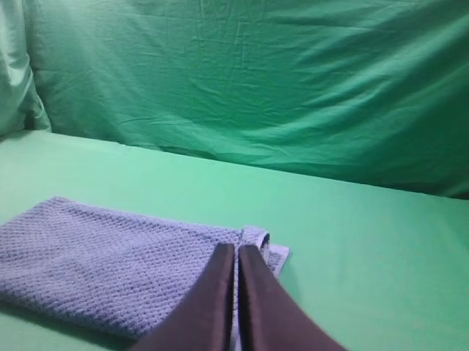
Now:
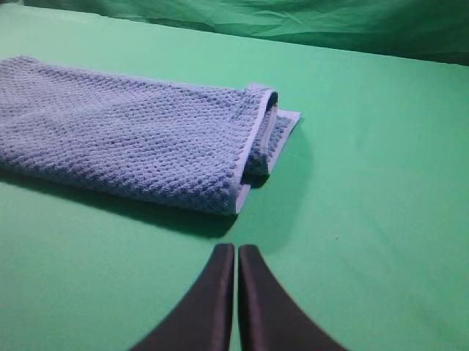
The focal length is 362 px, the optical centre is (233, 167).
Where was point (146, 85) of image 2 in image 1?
[160, 226]
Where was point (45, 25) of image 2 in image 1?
[71, 154]
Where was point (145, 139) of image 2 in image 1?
[159, 284]
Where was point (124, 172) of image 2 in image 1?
[142, 320]
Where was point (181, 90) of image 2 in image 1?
[188, 231]
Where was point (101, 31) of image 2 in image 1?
[119, 160]
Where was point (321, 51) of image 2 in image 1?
[307, 180]
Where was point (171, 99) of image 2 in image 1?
[180, 240]
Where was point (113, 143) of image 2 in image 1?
[132, 289]
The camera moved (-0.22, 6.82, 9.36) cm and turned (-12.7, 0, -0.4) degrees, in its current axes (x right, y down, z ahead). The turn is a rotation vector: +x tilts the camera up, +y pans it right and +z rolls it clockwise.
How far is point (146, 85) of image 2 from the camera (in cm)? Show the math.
Match in image 1: (160, 226)
Lens distortion: small
Without the rotation = (160, 226) rotated by (12.7, 0, 0.4) degrees = (161, 145)
Disparity in y = 145 - 85 = 60 px
Pixels from centre = 145 - 167 = -22 px
Depth = (focal length * move down - pixels from centre * move ahead) / disparity = (362 * 6.82 - (-22) * 9.36) / 60 = (2468.84 - (-205.92)) / 60 = 2674.76 / 60 = 44.6 cm
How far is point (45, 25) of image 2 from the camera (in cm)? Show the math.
Match in image 1: (71, 154)
Lens distortion: small
Without the rotation = (71, 154) rotated by (12.7, 0, 0.4) degrees = (66, 70)
Disparity in y = 70 - 25 = 45 px
Pixels from centre = 70 - 167 = -97 px
Depth = (focal length * move down - pixels from centre * move ahead) / disparity = (362 * 6.82 - (-97) * 9.36) / 45 = (2468.84 - (-907.92)) / 45 = 3376.76 / 45 = 75.0 cm
